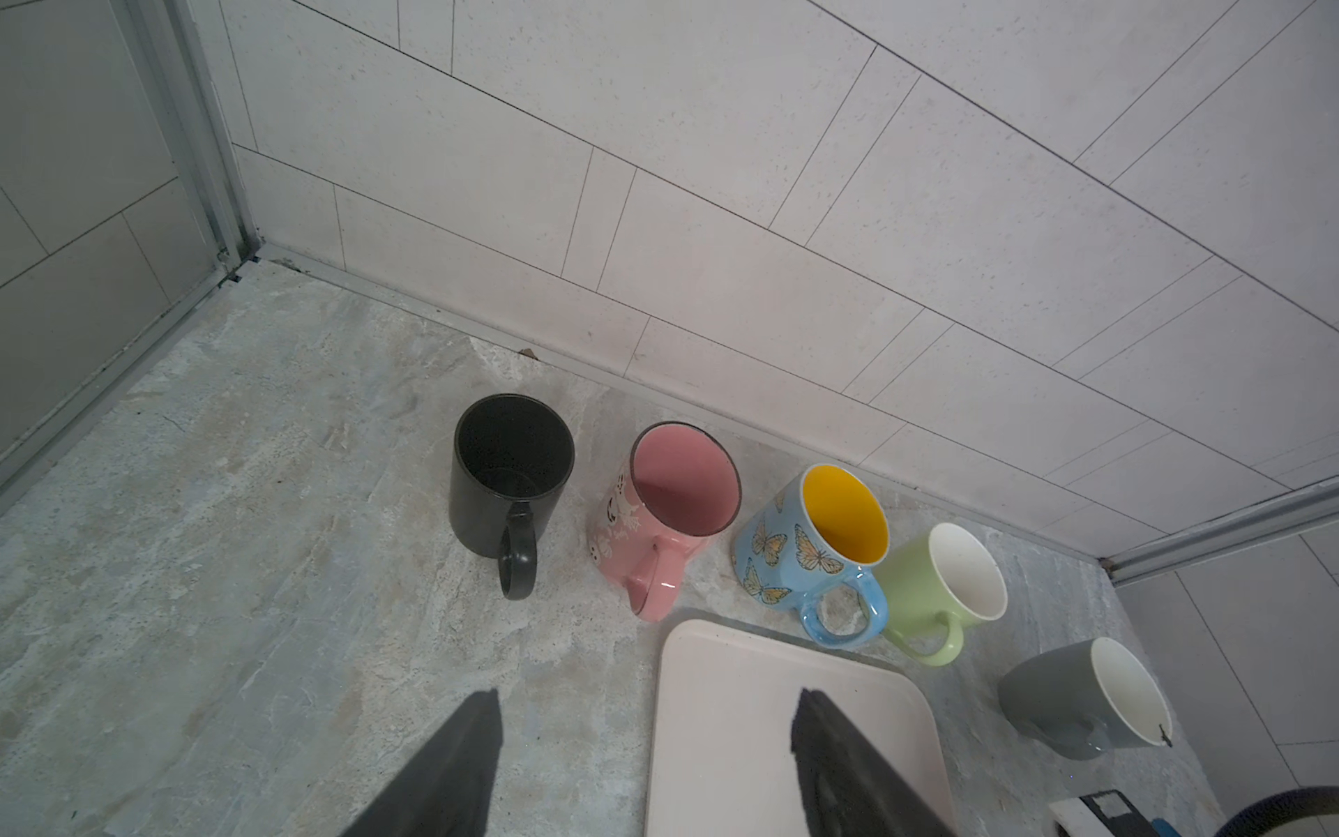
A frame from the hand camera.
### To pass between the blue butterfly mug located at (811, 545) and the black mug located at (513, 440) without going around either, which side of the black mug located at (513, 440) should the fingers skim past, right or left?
Right

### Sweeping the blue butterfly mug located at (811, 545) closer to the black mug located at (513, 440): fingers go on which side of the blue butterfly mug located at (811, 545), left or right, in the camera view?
Right

